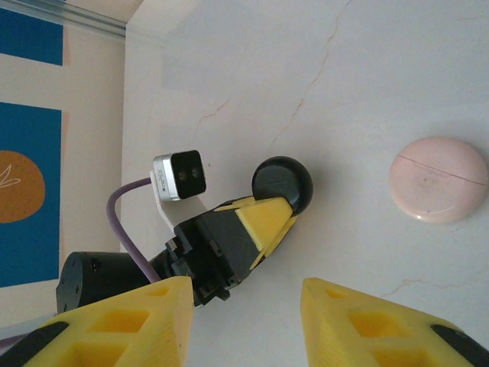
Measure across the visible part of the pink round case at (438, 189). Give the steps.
Real size ≈ 4.9 cm
Endpoints: (438, 136), (438, 222)
Size in pixels = 222 - 136 = 86 px
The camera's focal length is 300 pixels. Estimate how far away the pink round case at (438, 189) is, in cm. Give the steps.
Distance = focal length · real size / size in pixels = 300 · 4.9 / 86 = 17.1 cm
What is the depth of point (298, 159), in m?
0.27
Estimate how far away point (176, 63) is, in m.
0.49
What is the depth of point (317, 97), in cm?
25.7
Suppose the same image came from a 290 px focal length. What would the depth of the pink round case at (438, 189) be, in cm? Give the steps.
Distance = focal length · real size / size in pixels = 290 · 4.9 / 86 = 16.5 cm
